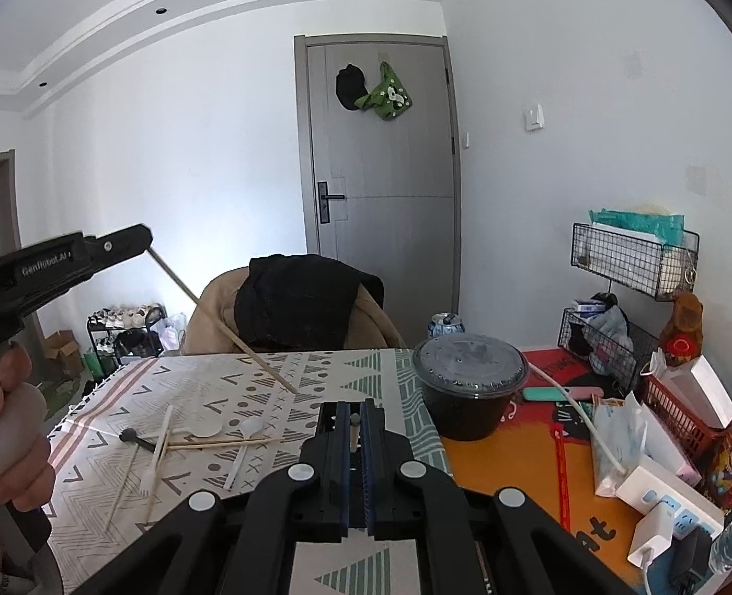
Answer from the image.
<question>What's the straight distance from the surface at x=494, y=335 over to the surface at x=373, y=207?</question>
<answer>Close to 93.5 centimetres.</answer>
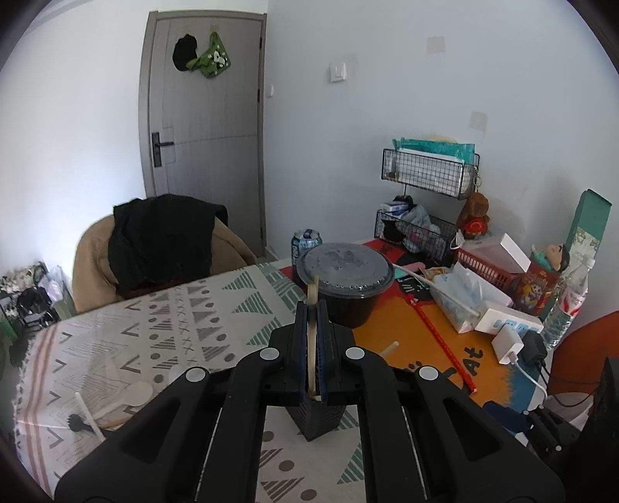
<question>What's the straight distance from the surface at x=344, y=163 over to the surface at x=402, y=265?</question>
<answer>Close to 59.5 centimetres.</answer>
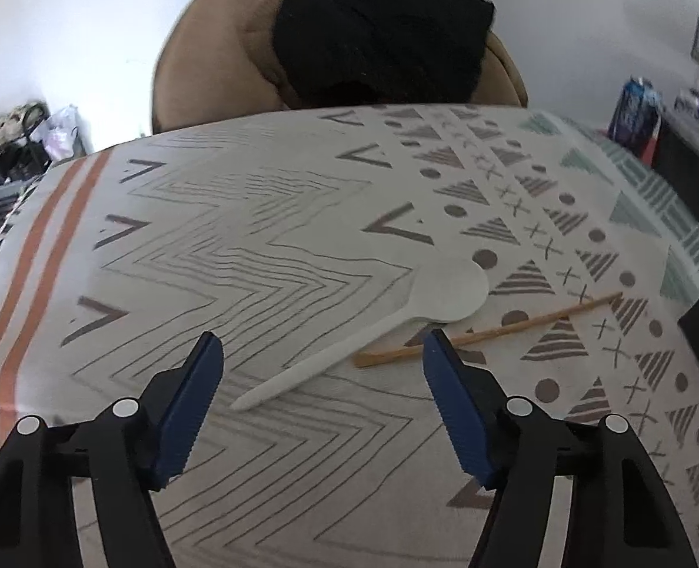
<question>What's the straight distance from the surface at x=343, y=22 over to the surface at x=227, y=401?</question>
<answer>Close to 39.5 centimetres.</answer>
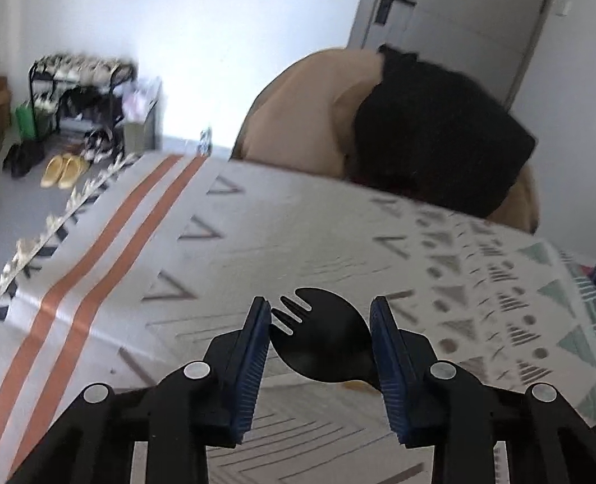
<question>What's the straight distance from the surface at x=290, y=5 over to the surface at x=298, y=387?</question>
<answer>Close to 152.6 centimetres.</answer>
